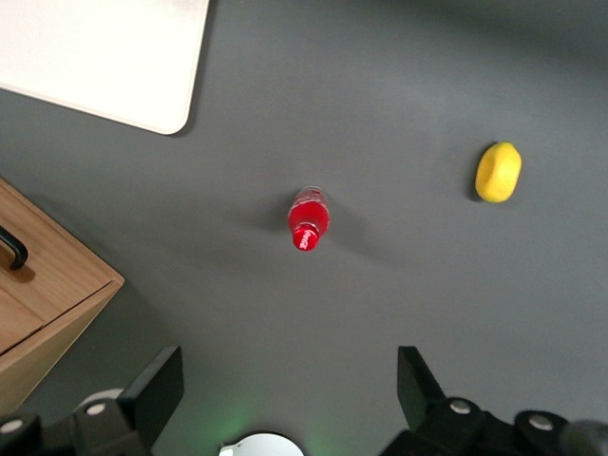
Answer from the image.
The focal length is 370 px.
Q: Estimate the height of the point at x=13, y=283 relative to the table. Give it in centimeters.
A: 15.0 cm.
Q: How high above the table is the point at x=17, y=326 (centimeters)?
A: 19.6 cm.
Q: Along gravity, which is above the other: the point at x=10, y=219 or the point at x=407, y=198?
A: The point at x=10, y=219.
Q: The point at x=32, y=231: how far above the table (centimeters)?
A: 5.2 cm.
